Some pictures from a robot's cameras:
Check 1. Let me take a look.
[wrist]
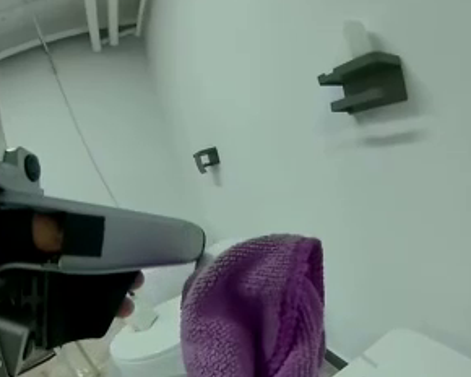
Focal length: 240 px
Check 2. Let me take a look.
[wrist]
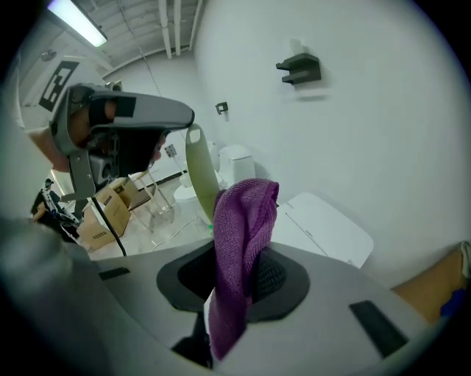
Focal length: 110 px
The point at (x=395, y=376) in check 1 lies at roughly 35.4 centimetres from the camera.
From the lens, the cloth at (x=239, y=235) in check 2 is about 7.6 centimetres away.
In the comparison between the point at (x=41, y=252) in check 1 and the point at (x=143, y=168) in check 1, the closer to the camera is the point at (x=41, y=252) in check 1.
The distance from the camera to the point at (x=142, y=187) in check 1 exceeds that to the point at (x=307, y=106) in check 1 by 161.5 centimetres.
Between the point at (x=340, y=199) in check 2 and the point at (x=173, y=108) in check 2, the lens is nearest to the point at (x=173, y=108) in check 2.
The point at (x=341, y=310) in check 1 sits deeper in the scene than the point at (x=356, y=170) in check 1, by 15.6 centimetres.
